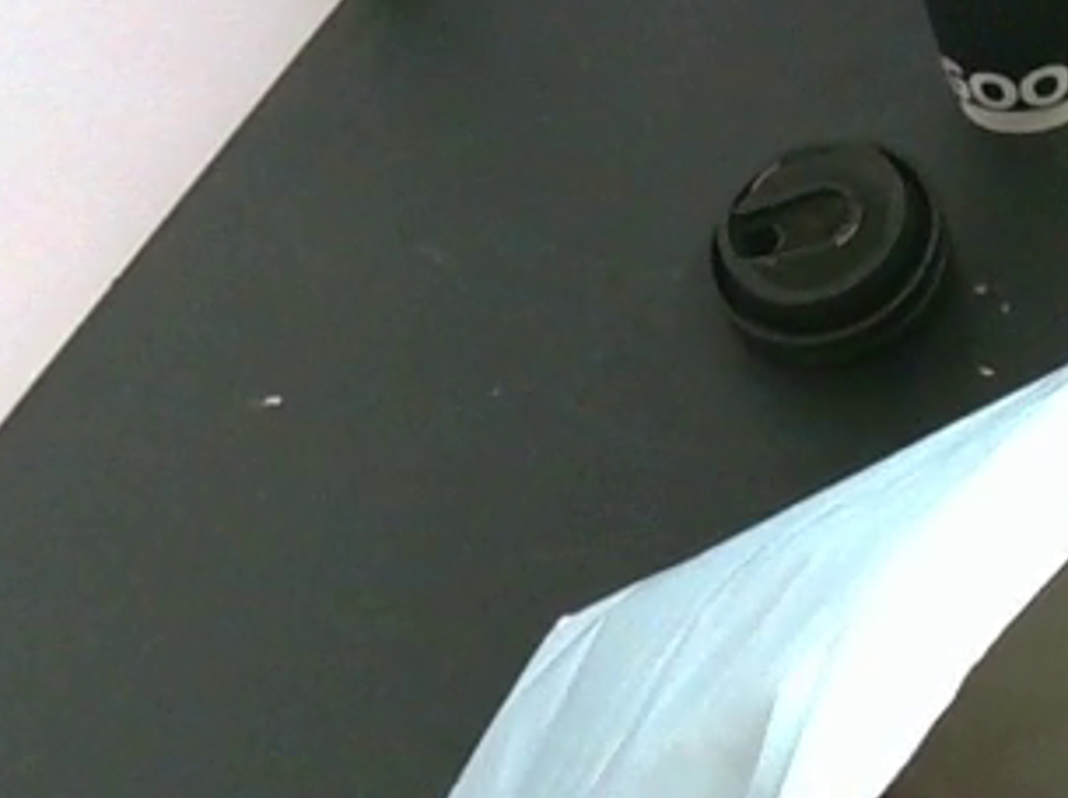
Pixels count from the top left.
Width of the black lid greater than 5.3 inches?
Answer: no
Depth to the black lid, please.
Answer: 19.2 inches
